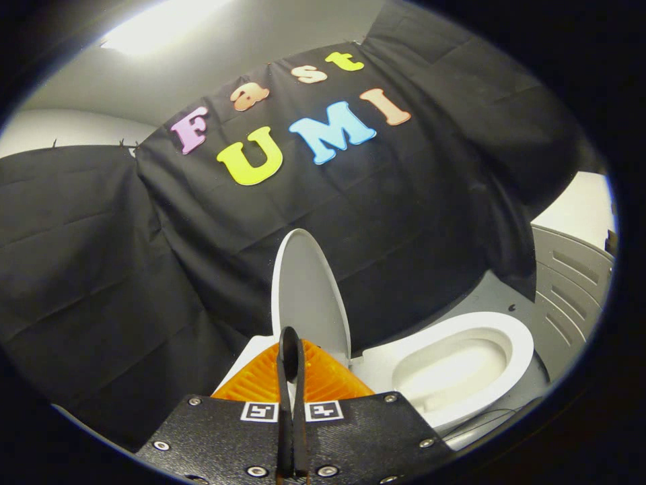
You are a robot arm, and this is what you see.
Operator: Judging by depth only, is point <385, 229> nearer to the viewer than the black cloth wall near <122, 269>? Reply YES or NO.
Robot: NO
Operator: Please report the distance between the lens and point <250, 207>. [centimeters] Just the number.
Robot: 98.8
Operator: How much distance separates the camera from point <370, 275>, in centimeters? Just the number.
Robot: 107.0
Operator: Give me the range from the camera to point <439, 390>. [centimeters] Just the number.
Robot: 33.0
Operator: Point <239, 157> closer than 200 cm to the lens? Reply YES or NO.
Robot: YES
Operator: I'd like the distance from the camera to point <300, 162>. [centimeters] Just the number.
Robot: 98.0
